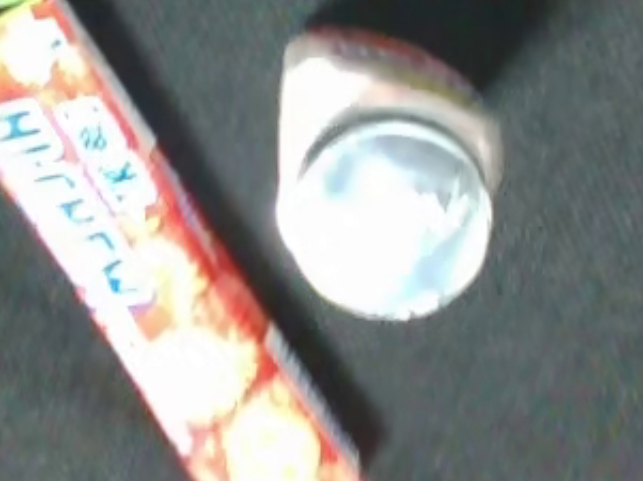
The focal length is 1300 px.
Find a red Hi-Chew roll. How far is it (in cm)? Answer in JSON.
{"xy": [150, 291], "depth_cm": 26.7}
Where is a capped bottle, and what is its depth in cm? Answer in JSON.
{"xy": [385, 195], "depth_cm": 19.6}
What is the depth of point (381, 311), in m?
0.200
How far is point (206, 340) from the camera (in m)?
0.269
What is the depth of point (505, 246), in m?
0.283
